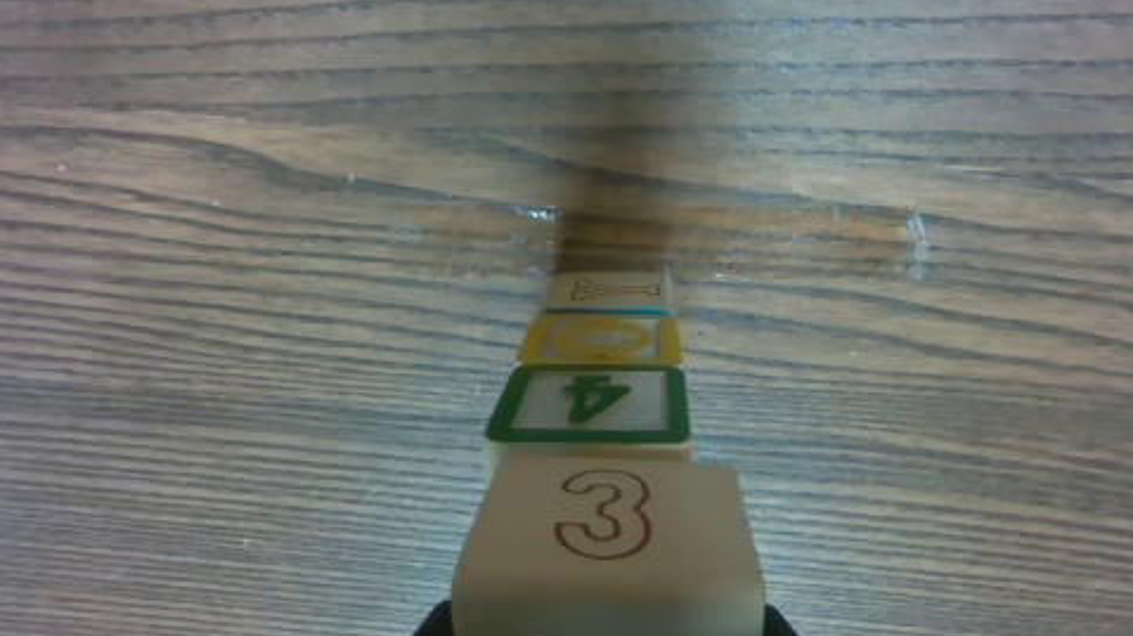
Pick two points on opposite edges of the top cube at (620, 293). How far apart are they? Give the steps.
Physical size ≈ 2.8 cm
Edges: (547, 293), (670, 293)
Size in pixels = 670 - 547 = 123 px
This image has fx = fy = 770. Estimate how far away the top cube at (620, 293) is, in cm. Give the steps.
Depth = focal length × physical size / size in pixels = 770 × 2.8 / 123 = 17.5 cm
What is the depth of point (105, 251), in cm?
19.2
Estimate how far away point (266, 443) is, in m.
0.21
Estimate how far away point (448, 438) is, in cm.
20.7
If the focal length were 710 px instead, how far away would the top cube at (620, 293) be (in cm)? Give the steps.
Depth = focal length × physical size / size in pixels = 710 × 2.8 / 123 = 16.2 cm
